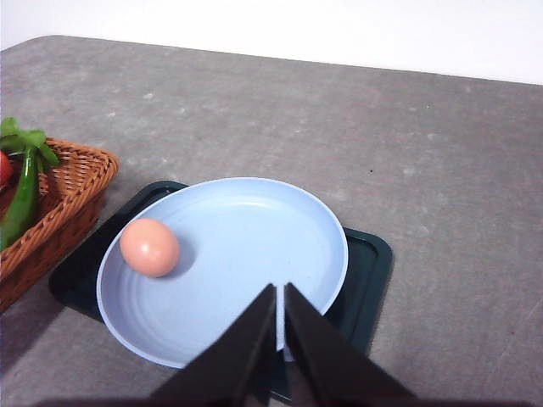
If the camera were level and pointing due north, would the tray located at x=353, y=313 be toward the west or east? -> east
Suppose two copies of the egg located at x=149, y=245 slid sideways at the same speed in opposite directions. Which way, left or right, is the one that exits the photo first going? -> left
